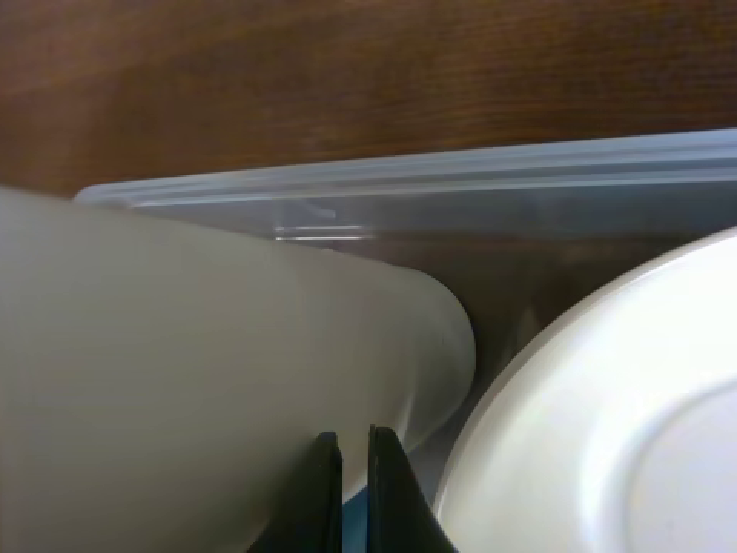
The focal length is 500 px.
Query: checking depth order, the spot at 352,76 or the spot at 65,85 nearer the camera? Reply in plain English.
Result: The spot at 352,76 is the nearer one.
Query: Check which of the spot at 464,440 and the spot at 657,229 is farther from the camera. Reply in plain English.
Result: The spot at 657,229 is further away.
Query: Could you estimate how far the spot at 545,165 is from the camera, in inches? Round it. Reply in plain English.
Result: The camera is 4 inches from the spot at 545,165.
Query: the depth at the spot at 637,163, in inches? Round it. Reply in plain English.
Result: 4 inches, roughly.
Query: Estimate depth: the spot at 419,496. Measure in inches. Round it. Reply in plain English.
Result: Somewhere near 3 inches.
